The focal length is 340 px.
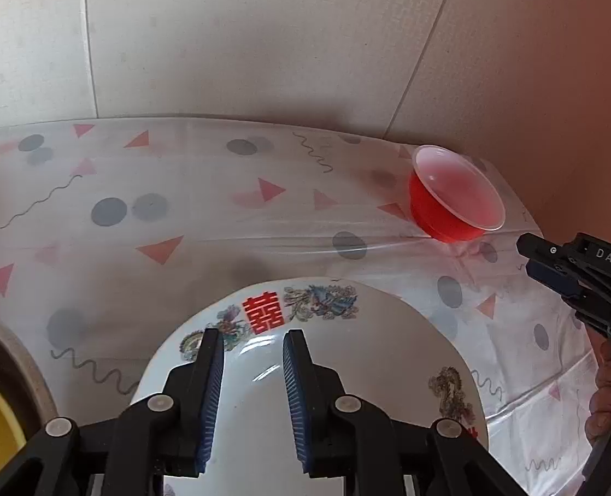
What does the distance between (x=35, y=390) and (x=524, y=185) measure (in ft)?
3.07

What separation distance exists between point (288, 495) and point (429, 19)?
47.5 cm

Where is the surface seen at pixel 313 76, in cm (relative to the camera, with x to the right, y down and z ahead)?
(1.6, -19.9, 35.5)

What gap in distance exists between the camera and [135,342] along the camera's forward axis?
18.1cm

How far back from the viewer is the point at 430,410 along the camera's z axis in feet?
0.57

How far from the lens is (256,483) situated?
0.14 meters

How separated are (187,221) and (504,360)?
1.003 feet

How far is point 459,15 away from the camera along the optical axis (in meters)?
0.32

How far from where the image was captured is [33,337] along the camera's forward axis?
6.15 inches

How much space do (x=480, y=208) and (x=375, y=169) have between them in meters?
0.13

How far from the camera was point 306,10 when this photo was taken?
0.929 ft

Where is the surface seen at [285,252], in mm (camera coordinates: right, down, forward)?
(-15, 3, 257)

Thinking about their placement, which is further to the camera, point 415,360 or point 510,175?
point 510,175

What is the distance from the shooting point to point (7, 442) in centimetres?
10.8

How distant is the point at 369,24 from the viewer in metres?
0.31

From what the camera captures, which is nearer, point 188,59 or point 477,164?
point 188,59

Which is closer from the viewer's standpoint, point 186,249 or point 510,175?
point 186,249

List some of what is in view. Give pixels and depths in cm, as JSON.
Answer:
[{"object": "red plastic bowl", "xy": [455, 197], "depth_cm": 35.4}, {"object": "tablecloth", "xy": [165, 218], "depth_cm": 24.3}]
